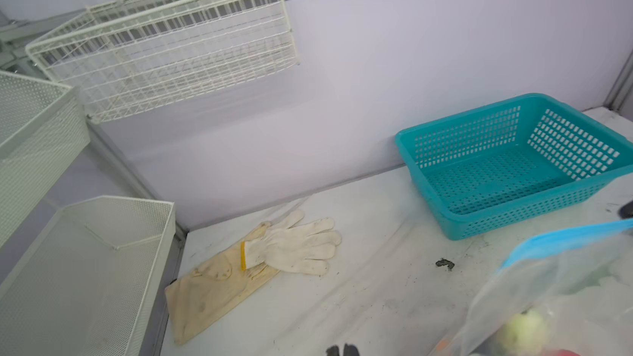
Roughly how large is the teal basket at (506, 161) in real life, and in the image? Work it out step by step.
Real size ≈ 36.0 cm
Edge pixels: (418, 189), (609, 128)
Size in pixels = √((609 − 418)² + (189 − 128)²) = 201 px
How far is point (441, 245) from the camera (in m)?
0.49
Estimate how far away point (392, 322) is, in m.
0.41
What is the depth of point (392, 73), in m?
0.52
